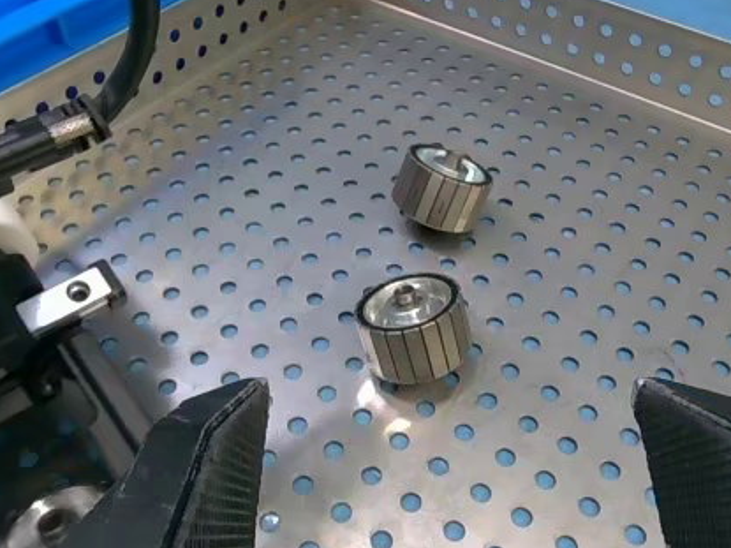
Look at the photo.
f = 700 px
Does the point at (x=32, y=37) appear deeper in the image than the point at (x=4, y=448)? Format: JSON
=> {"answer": true}
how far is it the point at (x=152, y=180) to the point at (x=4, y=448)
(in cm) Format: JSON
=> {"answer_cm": 13.6}
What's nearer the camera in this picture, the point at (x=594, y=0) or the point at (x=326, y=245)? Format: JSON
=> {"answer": "point at (x=326, y=245)"}
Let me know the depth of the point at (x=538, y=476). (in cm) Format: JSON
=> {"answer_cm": 21.5}
